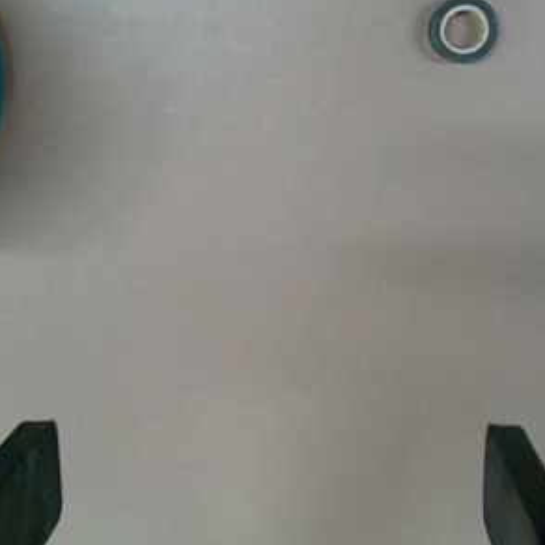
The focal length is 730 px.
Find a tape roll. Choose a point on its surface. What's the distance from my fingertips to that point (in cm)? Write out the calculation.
Where the fingertips would meet: pixel (272, 471), depth ≈ 16.4 cm
Tape roll: pixel (458, 8), depth ≈ 57.0 cm
Forward = object depth - fingertip depth = 57.0 - 16.4 = 40.6 cm
Right of the fingertips ≈ 12.1 cm
Down from the fingertips ≈ -21.2 cm
Straight-line distance = √(forward² + right² + down²) = √(40.6² + 12.1² + (-21.2)²) = 47.4 cm
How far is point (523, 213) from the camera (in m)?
0.615
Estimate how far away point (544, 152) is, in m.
0.605
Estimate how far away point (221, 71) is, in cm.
59.4
